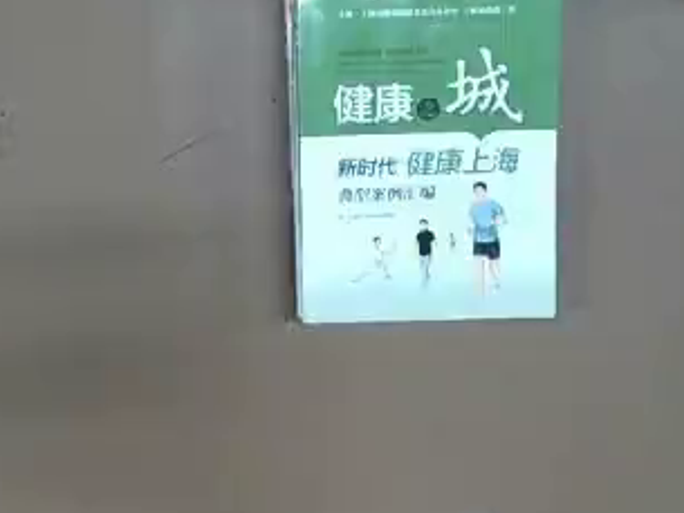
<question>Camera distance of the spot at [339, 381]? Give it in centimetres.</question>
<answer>64.9 centimetres</answer>
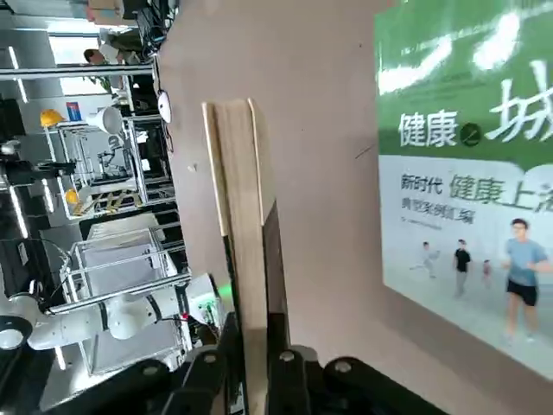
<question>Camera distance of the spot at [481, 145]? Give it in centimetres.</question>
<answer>21.1 centimetres</answer>
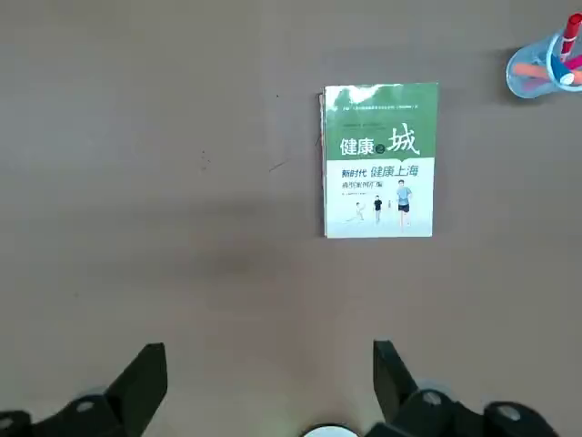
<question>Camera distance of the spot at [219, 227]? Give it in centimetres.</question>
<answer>62.8 centimetres</answer>
